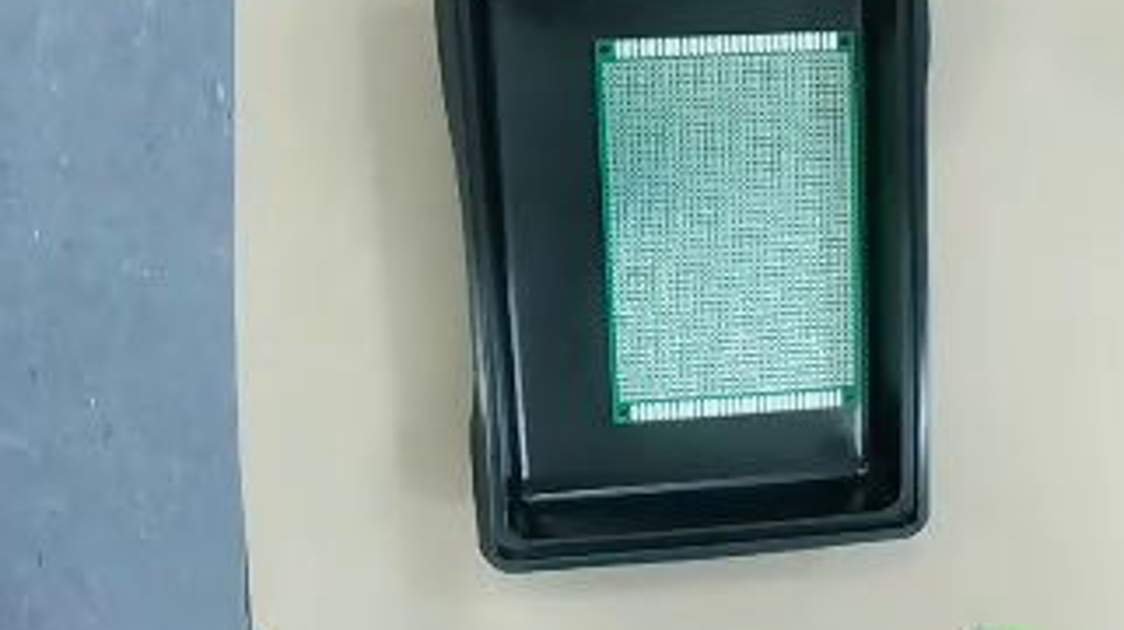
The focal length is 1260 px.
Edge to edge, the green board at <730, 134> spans 8cm.
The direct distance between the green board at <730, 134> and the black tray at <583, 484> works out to 12cm.
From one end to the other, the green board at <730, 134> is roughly 12cm.
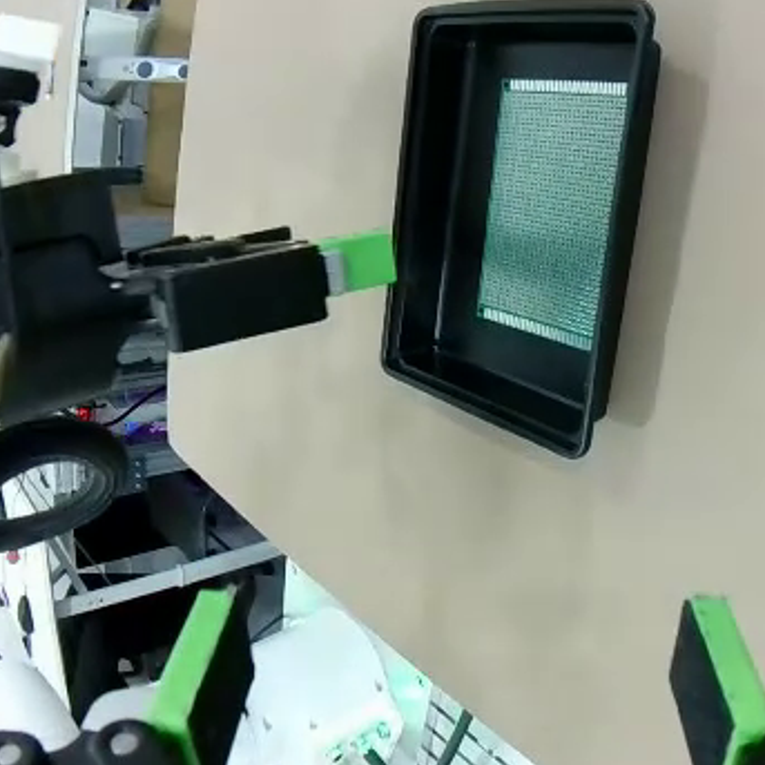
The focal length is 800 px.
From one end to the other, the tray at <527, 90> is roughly 19cm.
